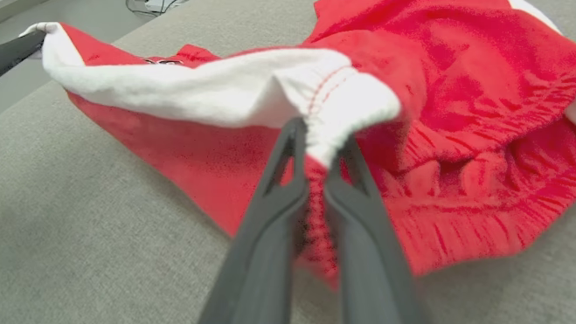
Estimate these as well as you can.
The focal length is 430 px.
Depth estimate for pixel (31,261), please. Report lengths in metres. about 0.262 metres
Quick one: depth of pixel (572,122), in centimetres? about 18.3 centimetres
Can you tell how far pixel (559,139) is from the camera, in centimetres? about 18.2 centimetres
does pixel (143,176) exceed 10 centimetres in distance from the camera yes
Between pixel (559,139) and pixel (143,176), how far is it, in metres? about 0.231 metres
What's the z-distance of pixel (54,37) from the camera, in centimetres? about 27.1 centimetres
